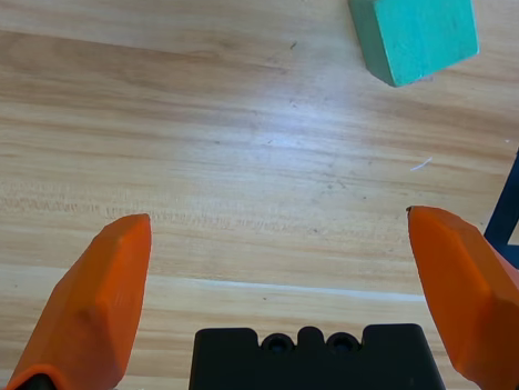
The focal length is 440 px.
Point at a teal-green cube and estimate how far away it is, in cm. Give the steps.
Pixel: (414, 20)
Edge pixels: (360, 43), (471, 6)
Size in the image = sqrt((471 - 360)^2 + (43 - 6)^2) = 117 px
Physical size ≈ 5.2 cm
Distance from the camera = focal length * physical size / size in the image = 440 * 5.2 / 117 = 19.6 cm
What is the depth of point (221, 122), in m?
0.241
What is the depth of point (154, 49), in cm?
22.1
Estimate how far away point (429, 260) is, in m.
0.126
